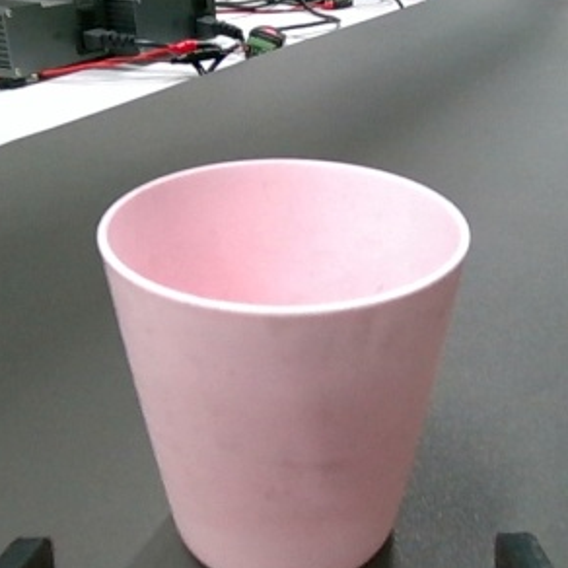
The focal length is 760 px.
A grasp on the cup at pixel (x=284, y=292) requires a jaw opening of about 6.4 centimetres.
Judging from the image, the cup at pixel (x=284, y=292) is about 9.8 centimetres long.
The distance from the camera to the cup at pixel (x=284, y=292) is 19.4 centimetres.
